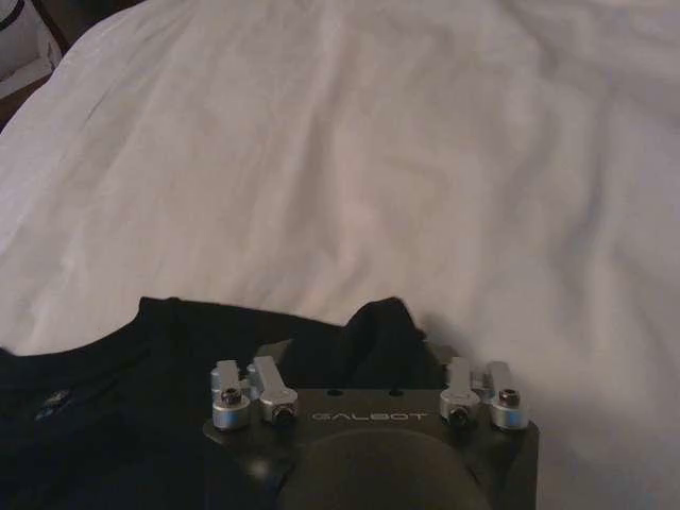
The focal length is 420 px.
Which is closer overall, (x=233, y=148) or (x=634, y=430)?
(x=634, y=430)

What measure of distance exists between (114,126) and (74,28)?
238.5cm

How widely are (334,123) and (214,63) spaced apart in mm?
326

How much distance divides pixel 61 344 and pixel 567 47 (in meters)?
0.455

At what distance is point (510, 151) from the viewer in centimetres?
26.2

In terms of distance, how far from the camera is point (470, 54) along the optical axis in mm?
338

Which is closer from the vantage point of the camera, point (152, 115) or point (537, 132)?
point (537, 132)

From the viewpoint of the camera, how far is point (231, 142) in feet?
1.354

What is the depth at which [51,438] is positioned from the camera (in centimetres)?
24.7

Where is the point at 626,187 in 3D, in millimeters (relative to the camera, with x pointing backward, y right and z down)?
(-222, 158, -38)

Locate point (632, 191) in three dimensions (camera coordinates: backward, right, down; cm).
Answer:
(-22.0, 16.0, -3.6)

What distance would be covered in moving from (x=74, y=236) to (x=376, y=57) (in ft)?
1.127

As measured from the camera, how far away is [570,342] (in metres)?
0.186

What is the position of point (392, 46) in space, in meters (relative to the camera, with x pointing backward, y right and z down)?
(-0.388, 0.056, -0.199)

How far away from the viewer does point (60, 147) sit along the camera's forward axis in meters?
0.591

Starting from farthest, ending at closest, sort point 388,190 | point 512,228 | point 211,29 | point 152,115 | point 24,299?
point 211,29
point 152,115
point 24,299
point 388,190
point 512,228

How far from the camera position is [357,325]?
0.226 meters

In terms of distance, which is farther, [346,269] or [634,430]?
[346,269]

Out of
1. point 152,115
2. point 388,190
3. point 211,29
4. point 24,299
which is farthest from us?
point 211,29

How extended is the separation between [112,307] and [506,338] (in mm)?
286

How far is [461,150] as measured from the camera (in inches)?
10.92

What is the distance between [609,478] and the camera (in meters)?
0.155

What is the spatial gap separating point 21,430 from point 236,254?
174mm
